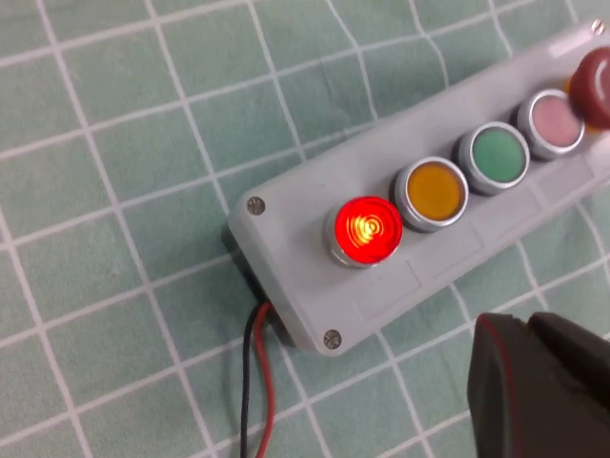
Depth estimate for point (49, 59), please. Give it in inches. ~10.7 inches
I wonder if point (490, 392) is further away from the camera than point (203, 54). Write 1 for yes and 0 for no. 0
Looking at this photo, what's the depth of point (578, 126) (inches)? ~9.6 inches
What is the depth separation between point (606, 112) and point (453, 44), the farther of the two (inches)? ~3.3 inches
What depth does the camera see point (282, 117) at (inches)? ~11.5 inches
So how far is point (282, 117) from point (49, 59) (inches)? ~4.4 inches
